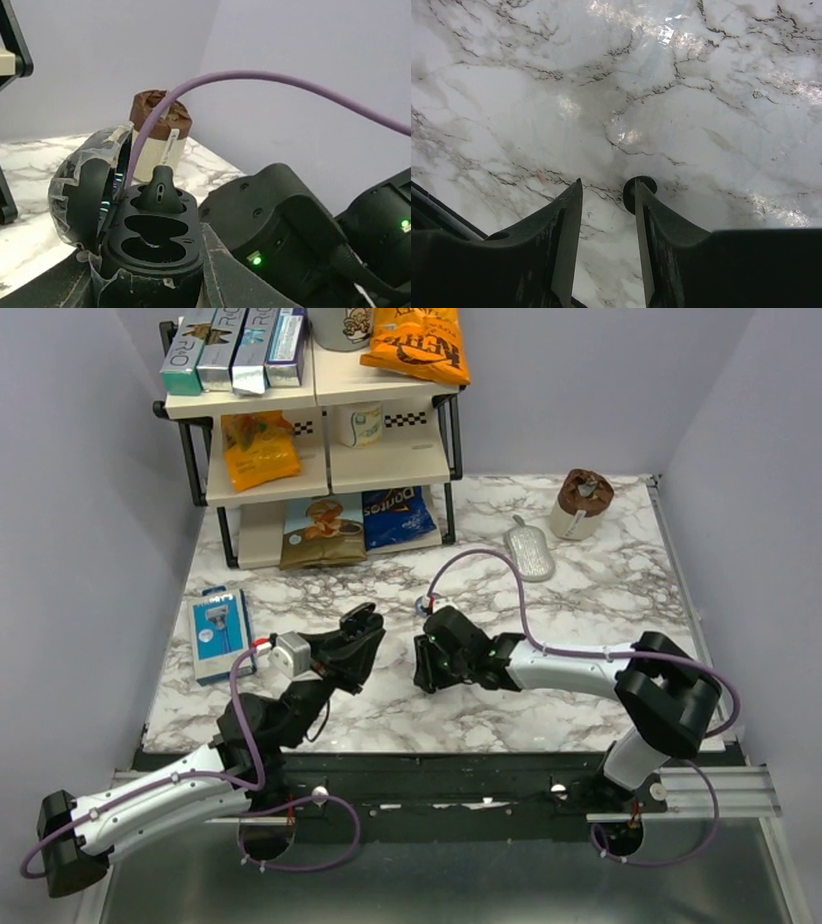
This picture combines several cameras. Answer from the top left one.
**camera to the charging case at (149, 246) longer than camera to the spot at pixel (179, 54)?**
nope

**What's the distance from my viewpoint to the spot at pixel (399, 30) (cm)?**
75.0 centimeters

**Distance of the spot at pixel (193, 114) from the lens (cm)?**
108.3 centimeters

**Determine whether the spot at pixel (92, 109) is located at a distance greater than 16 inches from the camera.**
yep

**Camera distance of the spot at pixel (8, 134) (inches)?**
30.1 inches

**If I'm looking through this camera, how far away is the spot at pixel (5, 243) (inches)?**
20.8 inches

